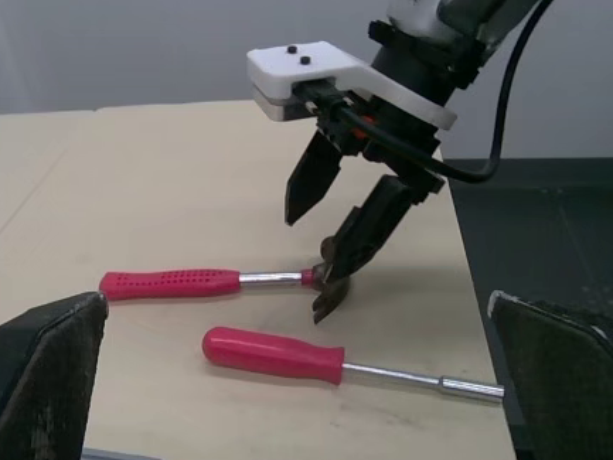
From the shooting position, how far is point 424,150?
302 millimetres

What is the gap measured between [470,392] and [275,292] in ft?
0.466

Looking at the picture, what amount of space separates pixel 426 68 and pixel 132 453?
247 mm

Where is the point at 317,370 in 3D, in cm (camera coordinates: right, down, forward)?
(0.6, 8.0, 31.6)

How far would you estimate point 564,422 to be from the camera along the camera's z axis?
0.268 ft

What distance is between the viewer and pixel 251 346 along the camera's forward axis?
32.3cm

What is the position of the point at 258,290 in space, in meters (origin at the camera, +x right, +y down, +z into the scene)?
(-0.034, 0.043, 0.387)

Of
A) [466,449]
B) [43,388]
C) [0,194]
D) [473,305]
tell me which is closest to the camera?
[43,388]

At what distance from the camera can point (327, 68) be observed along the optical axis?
275 mm

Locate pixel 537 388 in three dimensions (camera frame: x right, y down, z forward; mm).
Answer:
(36, 25, 89)

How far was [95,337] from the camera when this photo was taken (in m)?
0.093

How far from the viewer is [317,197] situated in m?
0.376

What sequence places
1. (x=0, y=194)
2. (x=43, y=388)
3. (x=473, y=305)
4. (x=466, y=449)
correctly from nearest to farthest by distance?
1. (x=43, y=388)
2. (x=466, y=449)
3. (x=473, y=305)
4. (x=0, y=194)

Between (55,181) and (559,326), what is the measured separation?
530 mm

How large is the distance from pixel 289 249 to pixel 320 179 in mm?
74

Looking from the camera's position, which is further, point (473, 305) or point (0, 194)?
point (0, 194)

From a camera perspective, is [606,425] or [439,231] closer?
[606,425]

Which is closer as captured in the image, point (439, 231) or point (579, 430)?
point (579, 430)

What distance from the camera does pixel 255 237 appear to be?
0.432 metres

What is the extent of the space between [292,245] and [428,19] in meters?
0.192

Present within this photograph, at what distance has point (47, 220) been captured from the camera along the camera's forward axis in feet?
1.557

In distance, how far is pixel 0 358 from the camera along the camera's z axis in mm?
66

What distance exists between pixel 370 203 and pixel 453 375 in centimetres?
11.0
